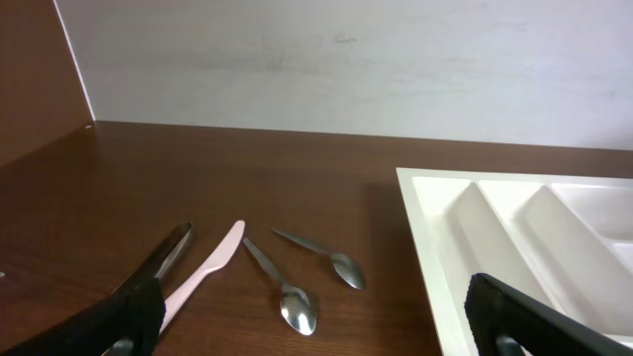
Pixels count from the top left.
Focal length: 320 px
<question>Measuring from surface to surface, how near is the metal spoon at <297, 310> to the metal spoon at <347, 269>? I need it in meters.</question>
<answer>~0.040 meters</answer>
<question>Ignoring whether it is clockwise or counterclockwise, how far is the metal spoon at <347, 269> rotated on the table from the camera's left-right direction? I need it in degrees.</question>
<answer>~42 degrees</answer>
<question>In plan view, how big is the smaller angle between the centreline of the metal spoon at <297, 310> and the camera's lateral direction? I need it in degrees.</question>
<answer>~53 degrees</answer>
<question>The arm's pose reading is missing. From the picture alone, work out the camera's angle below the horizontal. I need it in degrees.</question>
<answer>~31 degrees</answer>
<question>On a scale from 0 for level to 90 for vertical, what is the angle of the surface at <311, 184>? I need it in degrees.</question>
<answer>~0 degrees</answer>
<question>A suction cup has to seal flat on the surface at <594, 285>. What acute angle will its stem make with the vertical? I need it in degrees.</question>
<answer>~79 degrees</answer>
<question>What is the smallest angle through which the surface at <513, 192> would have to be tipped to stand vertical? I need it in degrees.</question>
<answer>~8 degrees</answer>
